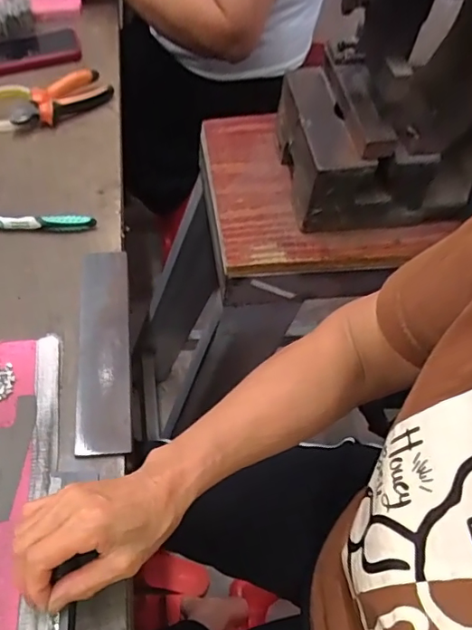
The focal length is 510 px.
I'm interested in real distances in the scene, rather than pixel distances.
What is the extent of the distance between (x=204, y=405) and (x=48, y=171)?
378 mm

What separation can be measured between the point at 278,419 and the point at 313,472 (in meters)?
0.227

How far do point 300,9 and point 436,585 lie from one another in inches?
41.64

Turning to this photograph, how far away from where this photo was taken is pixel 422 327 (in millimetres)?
381

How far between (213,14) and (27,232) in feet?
1.887

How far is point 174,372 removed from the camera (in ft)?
4.317

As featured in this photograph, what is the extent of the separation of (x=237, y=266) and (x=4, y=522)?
15.69 inches

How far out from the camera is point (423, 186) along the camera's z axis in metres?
0.674

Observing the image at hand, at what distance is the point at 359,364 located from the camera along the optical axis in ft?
1.431

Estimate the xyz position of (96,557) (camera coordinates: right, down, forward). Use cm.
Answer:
(-9.1, 15.9, 29.6)

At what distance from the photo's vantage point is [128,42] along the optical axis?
108.1 cm

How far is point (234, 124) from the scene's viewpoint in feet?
2.743

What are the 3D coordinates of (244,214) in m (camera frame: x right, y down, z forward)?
(-0.003, -0.107, 0.699)

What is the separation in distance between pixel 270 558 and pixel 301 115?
1.684 feet

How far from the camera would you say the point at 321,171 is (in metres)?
0.632

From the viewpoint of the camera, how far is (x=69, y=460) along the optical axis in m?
0.405

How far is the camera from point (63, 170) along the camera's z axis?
67.0cm

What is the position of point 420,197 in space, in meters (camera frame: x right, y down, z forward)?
(0.190, -0.110, 0.687)
